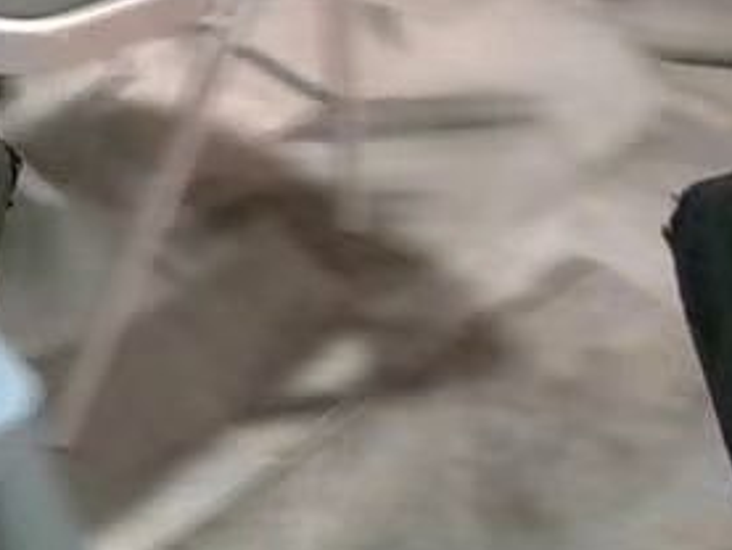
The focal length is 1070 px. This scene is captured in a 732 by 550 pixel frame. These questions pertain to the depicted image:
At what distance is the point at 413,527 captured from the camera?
944 millimetres

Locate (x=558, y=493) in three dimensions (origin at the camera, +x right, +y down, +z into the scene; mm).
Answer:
(164, 188, 988)

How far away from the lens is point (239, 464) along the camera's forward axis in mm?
962

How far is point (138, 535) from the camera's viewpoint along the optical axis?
0.903 metres

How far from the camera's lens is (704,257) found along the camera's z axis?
0.338 ft

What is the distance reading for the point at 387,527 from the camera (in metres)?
0.940

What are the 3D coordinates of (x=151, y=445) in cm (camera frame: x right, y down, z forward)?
(-19.2, 15.1, 96.1)

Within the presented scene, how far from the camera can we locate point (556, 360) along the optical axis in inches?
43.40

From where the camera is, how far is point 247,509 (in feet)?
3.058

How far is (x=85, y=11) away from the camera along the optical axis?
0.732 m

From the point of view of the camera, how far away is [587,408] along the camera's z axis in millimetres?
1063
